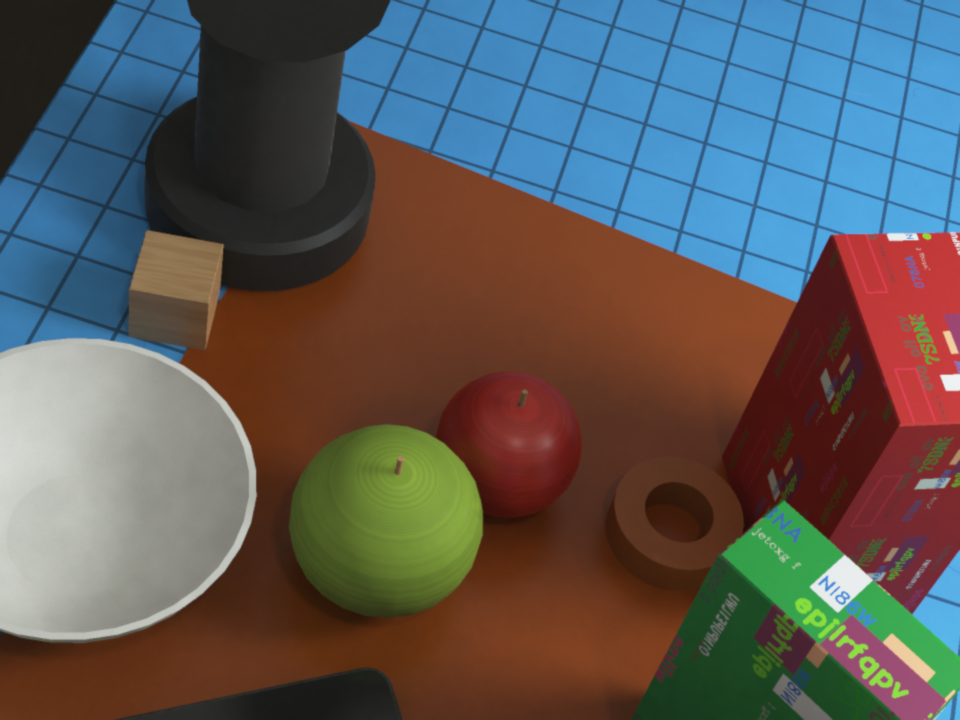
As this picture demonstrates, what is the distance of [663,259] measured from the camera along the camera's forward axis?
0.92m

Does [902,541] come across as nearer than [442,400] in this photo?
Yes

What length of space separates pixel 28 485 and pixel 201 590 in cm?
11.3

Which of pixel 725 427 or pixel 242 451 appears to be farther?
pixel 725 427

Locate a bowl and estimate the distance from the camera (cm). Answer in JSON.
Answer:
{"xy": [113, 489], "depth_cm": 77.7}

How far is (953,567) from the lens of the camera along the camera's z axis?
0.83 m

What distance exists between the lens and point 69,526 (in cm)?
76.3

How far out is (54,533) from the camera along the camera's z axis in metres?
0.76

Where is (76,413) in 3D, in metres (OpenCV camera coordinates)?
(-0.178, 0.024, 0.781)

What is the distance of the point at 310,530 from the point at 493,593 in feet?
0.33

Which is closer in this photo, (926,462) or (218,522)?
(926,462)

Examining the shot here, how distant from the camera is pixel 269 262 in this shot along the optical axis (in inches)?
33.06

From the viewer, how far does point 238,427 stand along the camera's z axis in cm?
75.6

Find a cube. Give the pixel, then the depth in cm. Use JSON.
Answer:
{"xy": [175, 290], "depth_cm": 80.7}

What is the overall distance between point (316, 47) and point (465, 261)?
18.1cm

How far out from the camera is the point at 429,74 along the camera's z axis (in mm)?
971

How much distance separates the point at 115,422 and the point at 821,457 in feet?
1.01

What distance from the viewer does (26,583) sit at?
743mm

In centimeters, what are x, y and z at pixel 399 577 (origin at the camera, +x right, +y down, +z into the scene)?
(-3.2, 8.8, 71.6)
